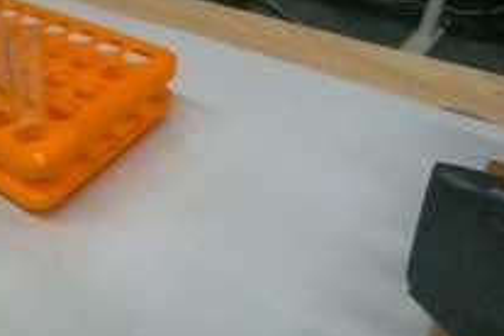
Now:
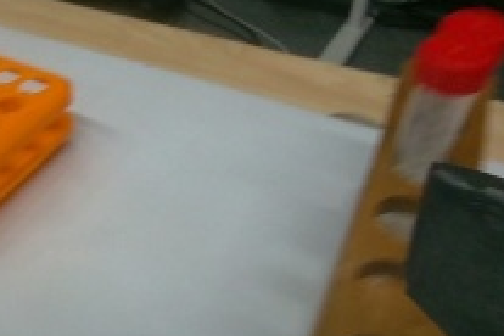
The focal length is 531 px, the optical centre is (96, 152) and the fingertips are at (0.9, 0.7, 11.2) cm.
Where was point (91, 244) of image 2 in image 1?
[191, 217]
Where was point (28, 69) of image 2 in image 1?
[132, 40]
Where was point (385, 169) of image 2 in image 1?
out of view
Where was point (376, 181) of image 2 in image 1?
out of view
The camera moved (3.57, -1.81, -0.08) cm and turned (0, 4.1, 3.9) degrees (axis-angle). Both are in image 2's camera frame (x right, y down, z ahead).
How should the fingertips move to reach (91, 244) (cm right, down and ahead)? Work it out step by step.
Match in image 1: (191, 217)
Lens distortion: small
Without the rotation = (191, 217) rotated by (0, -4.1, -3.9) degrees = (156, 211)
Shift in x = 156 - 91 = 65 px
Pixels from centre = 156 - 96 = 60 px
Depth = (focal length × move right - pixels from centre × move ahead) / shift = (531 × 3.57 - 60 × (-0.08)) / 65 = (1895.67 - (-4.8)) / 65 = 1900.47 / 65 = 29.2 cm
Right of the camera = (x - centre x) × depth / focal length = (91 - 96) × 29.2 / 531 = -0.3 cm
Down from the camera = (y - centre y) × depth / focal length = (244 - 152) × 29.2 / 531 = 5.1 cm
Offset = (right, down, depth) - fingertips = (-0.3, 5.1, 29.2) - (0.9, 0.7, 11.2) = (-1.2, 4.4, 18.0) cm
Between the fingers? no
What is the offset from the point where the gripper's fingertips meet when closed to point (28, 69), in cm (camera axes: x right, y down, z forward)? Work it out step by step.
Match in image 1: (132, 40)
Lens distortion: small
Without the rotation = (132, 40) rotated by (0, -4.1, -3.9) degrees = (86, 39)
Shift in x = 86 - 28 = 58 px
Pixels from centre = 86 - 96 = -10 px
Depth = (focal length × move right - pixels from centre × move ahead) / shift = (531 × 3.57 - (-10) × (-0.08)) / 58 = (1895.67 - 0.8) / 58 = 1894.87 / 58 = 32.7 cm
Right of the camera = (x - centre x) × depth / focal length = (28 - 96) × 32.7 / 531 = -4.2 cm
Down from the camera = (y - centre y) × depth / focal length = (69 - 152) × 32.7 / 531 = -5.1 cm
Offset = (right, down, depth) - fingertips = (-4.2, -5.1, 32.7) - (0.9, 0.7, 11.2) = (-5.1, -5.8, 21.5) cm
Between the fingers? no
